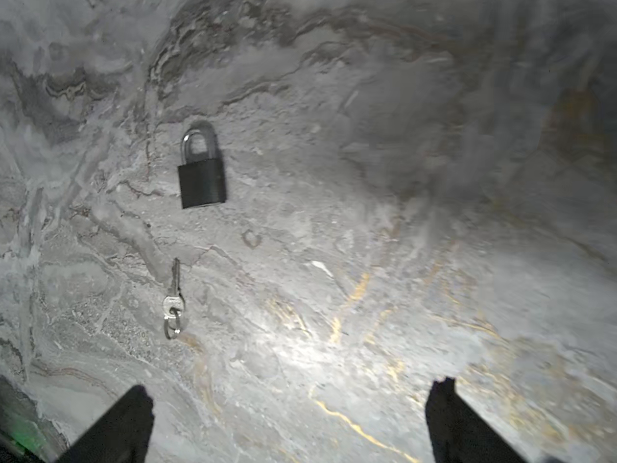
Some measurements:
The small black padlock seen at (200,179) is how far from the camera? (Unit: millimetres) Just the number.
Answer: 214
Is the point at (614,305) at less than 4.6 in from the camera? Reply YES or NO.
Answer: NO.
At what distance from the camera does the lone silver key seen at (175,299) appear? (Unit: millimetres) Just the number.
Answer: 239
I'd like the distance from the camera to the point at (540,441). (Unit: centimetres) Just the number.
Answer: 17.3
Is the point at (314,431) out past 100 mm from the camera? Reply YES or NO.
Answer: YES.
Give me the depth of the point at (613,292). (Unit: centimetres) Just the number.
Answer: 15.8
